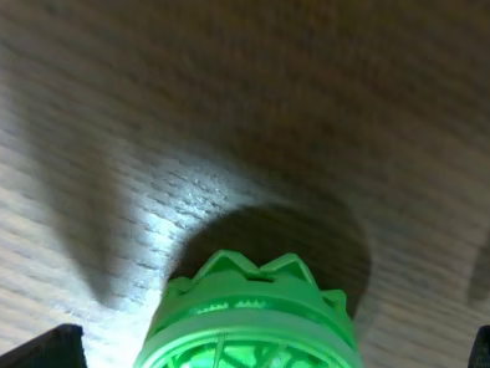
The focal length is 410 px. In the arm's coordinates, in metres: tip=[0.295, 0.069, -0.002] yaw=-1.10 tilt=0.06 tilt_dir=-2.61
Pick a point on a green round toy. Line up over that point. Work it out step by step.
Green round toy: at (248, 361)
Going straight down, the gripper lands at: (267, 347)
Offset right in the image: about -0.004 m
Offset up in the image: about 0.011 m (measured in the arm's xy plane; from this camera angle, the point appears below the landing spot)
Image right, in the arm's axes = (cos(yaw), sin(yaw)) = (cos(-1.10), sin(-1.10)) = (0.454, -0.891)
Image up, in the arm's axes = (-sin(yaw), cos(yaw)) = (0.891, 0.454)
Move = offset right * image right + offset up * image up = -0.004 * (0.454, -0.891) + 0.011 * (0.891, 0.454) = (0.008, 0.009) m
Goal = tip + move = (0.295, 0.069) + (0.008, 0.009) = (0.303, 0.078) m
Length of the move = sqrt(0.008^2 + 0.009^2) = 0.012 m
Lined up before moving (within 0.02 m)? 0.012 < 0.02, so yes
